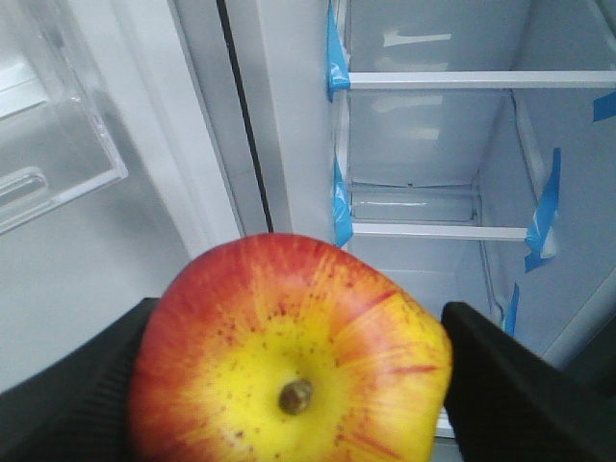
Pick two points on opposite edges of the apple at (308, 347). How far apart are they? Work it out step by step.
Actual size ≈ 6.3 cm
Edges: (141, 347), (450, 347)
Size in the image = 450 − 141 = 309 px
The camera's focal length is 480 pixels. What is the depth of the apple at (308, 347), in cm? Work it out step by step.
Depth = focal length × actual size / size in the image = 480 × 6.3 / 309 = 9.8 cm
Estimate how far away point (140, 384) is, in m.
0.091
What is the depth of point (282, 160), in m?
0.356
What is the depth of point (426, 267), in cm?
118.6
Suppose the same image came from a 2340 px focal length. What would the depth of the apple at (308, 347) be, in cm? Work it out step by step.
Depth = focal length × actual size / size in the image = 2340 × 6.3 / 309 = 47.7 cm
